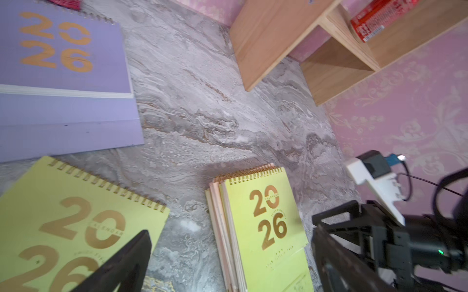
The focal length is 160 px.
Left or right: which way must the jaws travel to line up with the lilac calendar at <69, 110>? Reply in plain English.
Pretty sure it's left.
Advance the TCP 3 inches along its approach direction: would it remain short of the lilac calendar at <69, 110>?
Yes.
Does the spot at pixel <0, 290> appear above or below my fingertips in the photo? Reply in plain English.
The spot at pixel <0, 290> appears below the fingertips in the photo.
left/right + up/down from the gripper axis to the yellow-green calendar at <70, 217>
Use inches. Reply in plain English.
To center the yellow-green calendar at <70, 217> on the tool axis, the gripper moves 6.7 inches left and 2.2 inches down.
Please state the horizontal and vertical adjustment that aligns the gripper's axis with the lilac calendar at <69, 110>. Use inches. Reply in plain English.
The sideways and vertical offset from the gripper's axis to the lilac calendar at <69, 110> is 8.3 inches left and 1.1 inches up.
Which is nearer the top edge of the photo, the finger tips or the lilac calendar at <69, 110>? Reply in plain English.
The lilac calendar at <69, 110> is nearer the top of the photo than the finger tips.
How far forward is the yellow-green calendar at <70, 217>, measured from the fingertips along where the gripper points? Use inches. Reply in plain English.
That'd be 2.3 inches.
